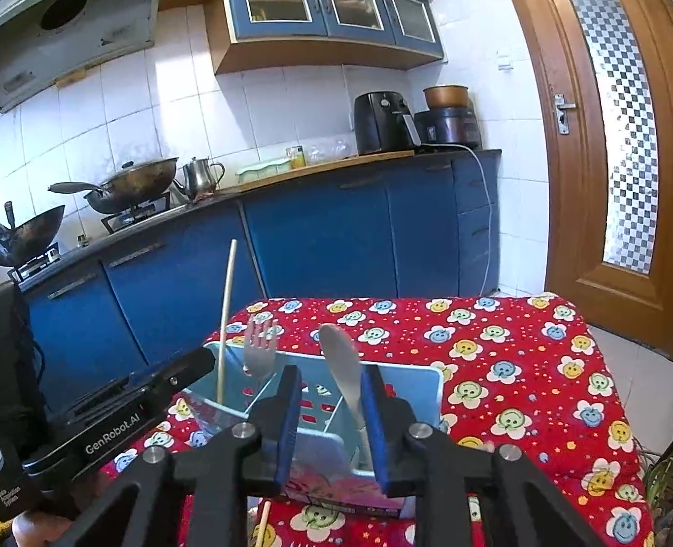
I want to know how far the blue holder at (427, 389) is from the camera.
Approx. 0.181 meters

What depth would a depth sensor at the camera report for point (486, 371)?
Approx. 0.287 meters

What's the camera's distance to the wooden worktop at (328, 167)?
Approx. 0.803 meters

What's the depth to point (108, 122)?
Approx. 0.820 meters

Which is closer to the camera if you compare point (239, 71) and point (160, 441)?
Point (160, 441)

